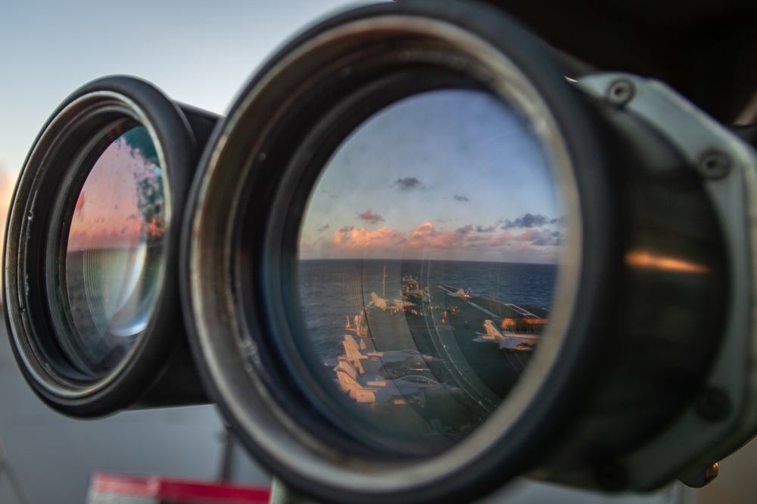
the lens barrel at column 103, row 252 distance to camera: 386 mm
